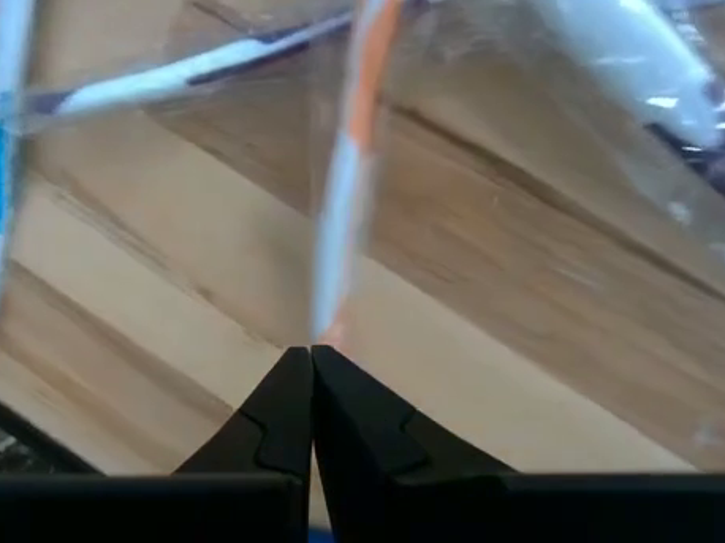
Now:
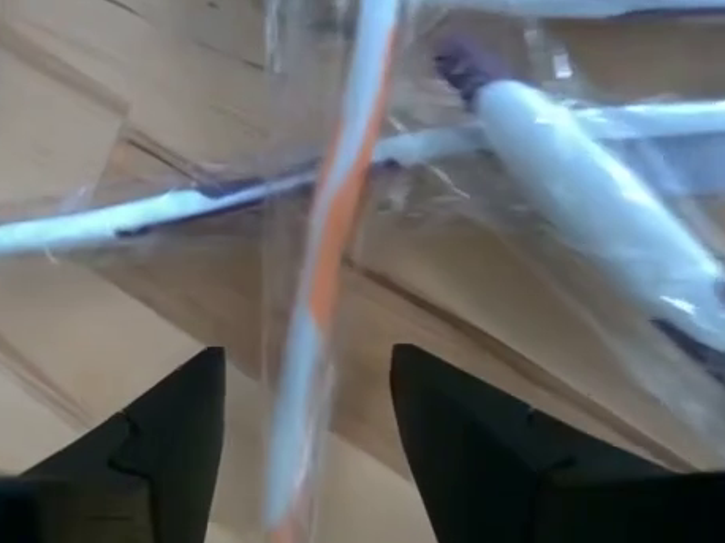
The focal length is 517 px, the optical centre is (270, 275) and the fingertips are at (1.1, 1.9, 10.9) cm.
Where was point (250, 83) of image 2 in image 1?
out of view
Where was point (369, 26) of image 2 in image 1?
out of view
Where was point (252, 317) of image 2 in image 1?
[303, 155]
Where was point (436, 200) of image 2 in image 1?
[462, 32]
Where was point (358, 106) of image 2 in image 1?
out of view
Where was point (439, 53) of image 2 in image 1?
out of view
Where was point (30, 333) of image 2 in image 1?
[117, 187]
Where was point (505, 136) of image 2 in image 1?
out of view
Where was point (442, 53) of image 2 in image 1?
out of view
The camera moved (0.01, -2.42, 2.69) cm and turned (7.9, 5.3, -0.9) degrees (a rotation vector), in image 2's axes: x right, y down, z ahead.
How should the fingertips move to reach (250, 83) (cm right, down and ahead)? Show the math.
Match in image 1: out of view, so can't triangulate
Depth by eye ≈ 10.9 cm
Right of the camera = (x - centre x) * depth / focal length = (250 - 270) * 10.9 / 517 = -0.4 cm
Down from the camera = (y - centre y) * depth / focal length = (83 - 275) * 10.9 / 517 = -4.0 cm
From the fingertips = (right, down, depth) - fingertips = (-0.4, -4.0, 10.9) - (1.1, 1.9, 10.9) = (-1.5, -5.9, 0.0) cm
Would closing now pinch that exact spot? no
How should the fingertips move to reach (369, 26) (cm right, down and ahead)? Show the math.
Match in image 1: out of view, so can't triangulate
Depth by eye ≈ 9.0 cm
Right of the camera = (x - centre x) * depth / focal length = (369 - 270) * 9.0 / 517 = 1.7 cm
Down from the camera = (y - centre y) * depth / focal length = (26 - 275) * 9.0 / 517 = -4.3 cm
From the fingertips = (right, down, depth) - fingertips = (1.7, -4.3, 9.0) - (1.1, 1.9, 10.9) = (0.6, -6.2, -1.9) cm
Would closing now pinch that exact spot? no
